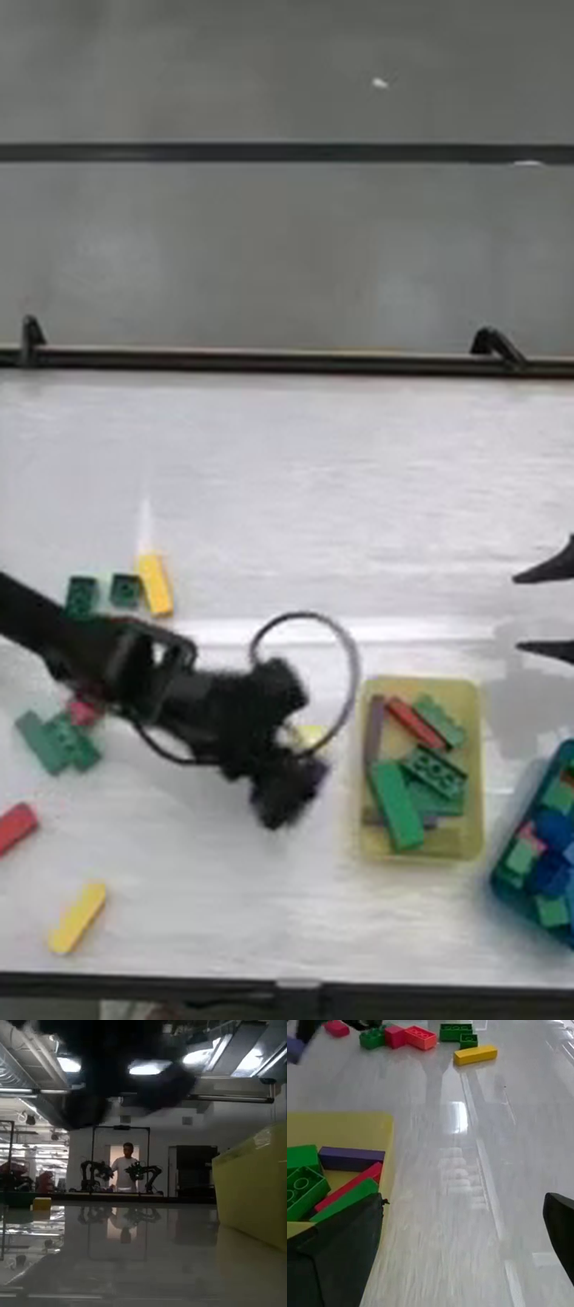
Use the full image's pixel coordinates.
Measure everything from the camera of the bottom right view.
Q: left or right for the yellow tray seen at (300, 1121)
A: left
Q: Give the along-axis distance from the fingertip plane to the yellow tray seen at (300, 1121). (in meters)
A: 0.177
